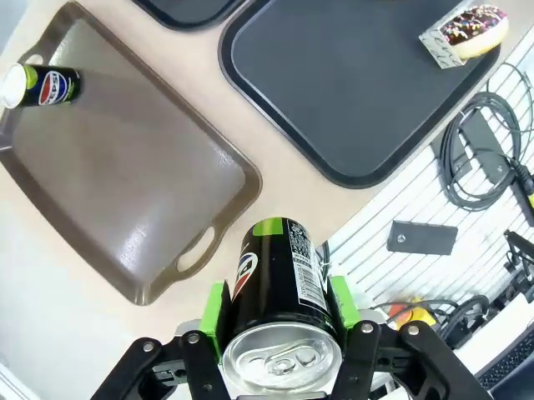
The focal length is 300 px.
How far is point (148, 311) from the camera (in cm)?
45.4
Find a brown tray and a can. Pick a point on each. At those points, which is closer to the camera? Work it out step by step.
Brown tray: at (123, 167), depth ≈ 36.8 cm
Can: at (282, 349), depth ≈ 10.4 cm
Comparison: 10.4 < 36.8
Closer: can
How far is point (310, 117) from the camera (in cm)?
34.5
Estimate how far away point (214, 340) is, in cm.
10.1
